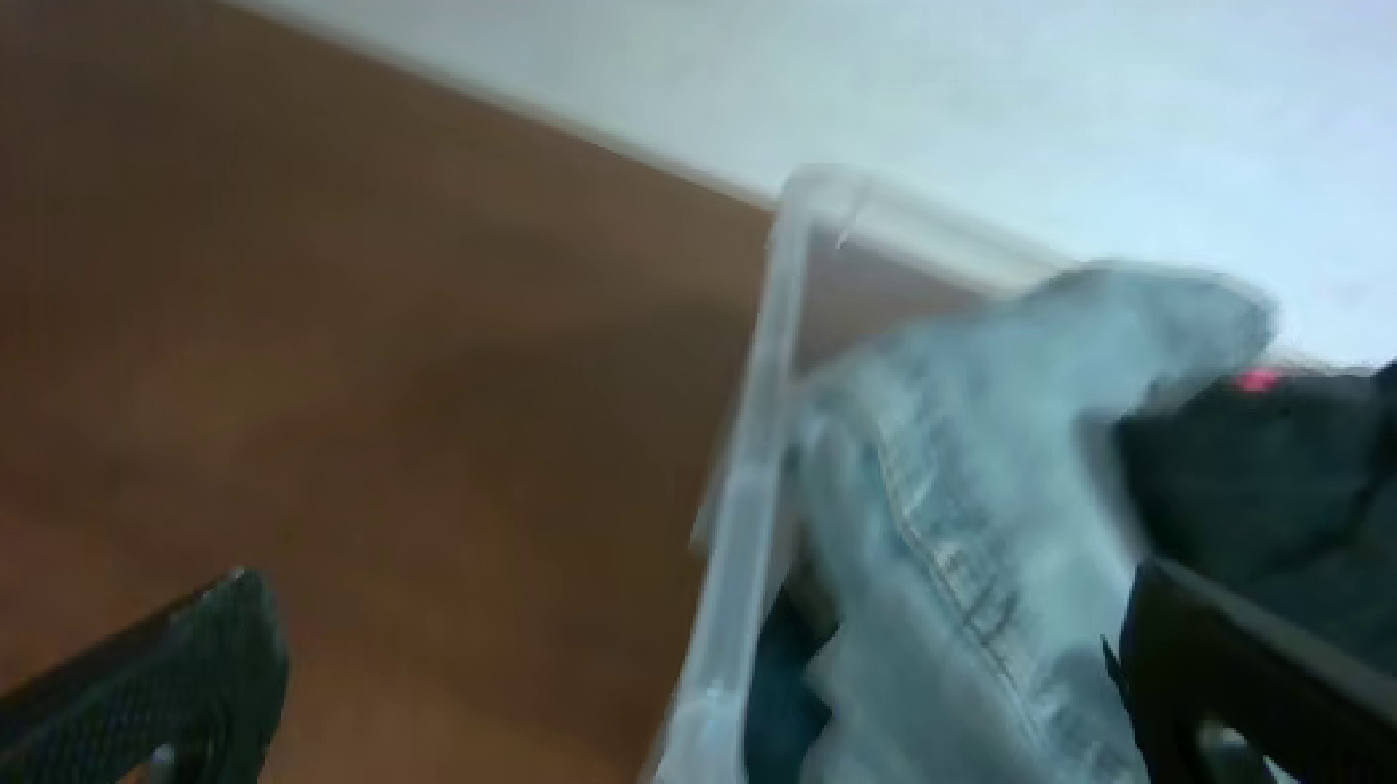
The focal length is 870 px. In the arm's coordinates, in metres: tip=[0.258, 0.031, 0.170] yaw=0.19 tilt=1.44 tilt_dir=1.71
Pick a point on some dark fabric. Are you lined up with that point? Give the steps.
Dark fabric: pixel (788, 707)
Spot straight below the gripper: below the image
Error right in the image ≈ 0.059 m
Error up in the image ≈ 0.060 m
Image right, in the arm's axes = (cos(yaw), sin(yaw)) = (cos(0.19), sin(0.19)) = (0.982, 0.189)
Image up, in the arm's axes = (-sin(yaw), cos(yaw)) = (-0.189, 0.982)
Move = error right × image right + error up × image up = 0.059 × (0.982, 0.189) + 0.060 × (-0.189, 0.982) = (0.047, 0.070) m
Goal = tip + move = (0.258, 0.031) + (0.047, 0.070) = (0.305, 0.101) m
Distance to move = √(0.047² + 0.070²) = 0.084 m
Lined up (within 0.02 m)? 0.084 ≥ 0.02, so no
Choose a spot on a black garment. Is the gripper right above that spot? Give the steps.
Black garment: pixel (1328, 488)
Spot straight below the gripper: below the image
Error right in the image ≈ 0.204 m
Error up in the image ≈ 0.117 m
Image right, in the arm's axes = (cos(yaw), sin(yaw)) = (cos(0.19), sin(0.19)) = (0.982, 0.189)
Image up, in the arm's axes = (-sin(yaw), cos(yaw)) = (-0.189, 0.982)
Move = error right × image right + error up × image up = 0.204 × (0.982, 0.189) + 0.117 × (-0.189, 0.982) = (0.178, 0.153) m
Goal = tip + move = (0.258, 0.031) + (0.178, 0.153) = (0.436, 0.184) m
Distance to move = √(0.178² + 0.153²) = 0.235 m
Lined up (within 0.02 m)? 0.235 ≥ 0.02, so no
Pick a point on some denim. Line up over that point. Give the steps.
Denim: pixel (978, 544)
Spot straight below the gripper: below the image
Error right in the image ≈ 0.081 m
Error up in the image ≈ 0.070 m
Image right, in the arm's axes = (cos(yaw), sin(yaw)) = (cos(0.19), sin(0.19)) = (0.982, 0.189)
Image up, in the arm's axes = (-sin(yaw), cos(yaw)) = (-0.189, 0.982)
Move = error right × image right + error up × image up = 0.081 × (0.982, 0.189) + 0.070 × (-0.189, 0.982) = (0.066, 0.084) m
Goal = tip + move = (0.258, 0.031) + (0.066, 0.084) = (0.324, 0.115) m
Distance to move = √(0.066² + 0.084²) = 0.107 m
Already lined up (within 0.02 m)? 0.107 ≥ 0.02, so no
